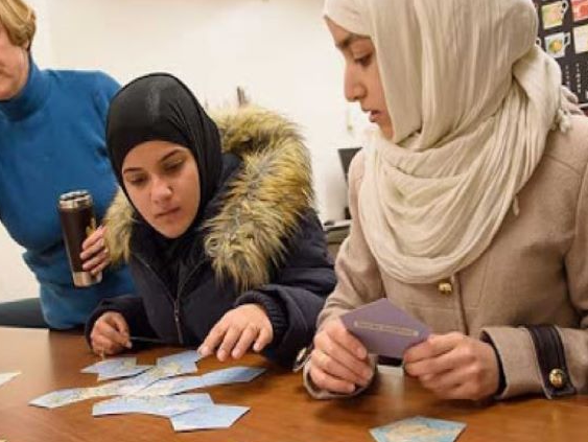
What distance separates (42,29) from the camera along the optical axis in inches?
175

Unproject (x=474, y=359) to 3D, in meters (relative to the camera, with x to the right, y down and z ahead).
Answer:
(0.22, 0.17, 0.90)

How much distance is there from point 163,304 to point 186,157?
32 centimetres

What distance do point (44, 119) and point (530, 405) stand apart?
148 centimetres

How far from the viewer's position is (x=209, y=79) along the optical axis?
5774mm

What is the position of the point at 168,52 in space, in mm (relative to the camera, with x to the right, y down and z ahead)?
(-979, -1313, 5516)

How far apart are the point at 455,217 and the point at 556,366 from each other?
239 mm

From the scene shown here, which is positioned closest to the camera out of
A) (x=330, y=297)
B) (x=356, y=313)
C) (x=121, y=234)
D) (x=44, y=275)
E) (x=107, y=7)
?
(x=356, y=313)

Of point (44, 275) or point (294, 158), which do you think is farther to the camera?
point (44, 275)

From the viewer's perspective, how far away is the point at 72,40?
500cm

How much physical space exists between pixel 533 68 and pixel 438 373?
1.53 ft

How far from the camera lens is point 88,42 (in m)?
5.06

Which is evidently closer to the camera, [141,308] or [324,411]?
[324,411]

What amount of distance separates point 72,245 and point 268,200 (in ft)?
1.73

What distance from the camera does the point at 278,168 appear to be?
1.42 meters

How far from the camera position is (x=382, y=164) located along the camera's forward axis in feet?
3.79

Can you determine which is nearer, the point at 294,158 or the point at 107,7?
the point at 294,158

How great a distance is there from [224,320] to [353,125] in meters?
5.72

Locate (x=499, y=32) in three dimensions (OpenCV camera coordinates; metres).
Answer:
(0.29, -0.27, 1.03)

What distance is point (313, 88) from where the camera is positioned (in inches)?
256

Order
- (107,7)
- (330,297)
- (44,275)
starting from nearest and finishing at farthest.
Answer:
(330,297), (44,275), (107,7)

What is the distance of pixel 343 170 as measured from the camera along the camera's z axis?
6438 mm

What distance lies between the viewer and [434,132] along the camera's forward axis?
1.06 meters
